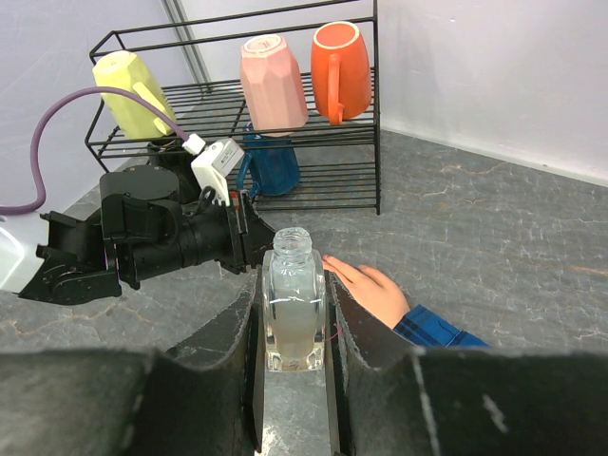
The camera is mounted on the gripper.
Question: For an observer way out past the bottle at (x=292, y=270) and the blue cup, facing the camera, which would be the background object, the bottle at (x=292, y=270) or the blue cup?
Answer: the bottle

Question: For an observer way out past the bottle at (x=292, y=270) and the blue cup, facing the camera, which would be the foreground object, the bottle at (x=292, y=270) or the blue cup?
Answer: the blue cup

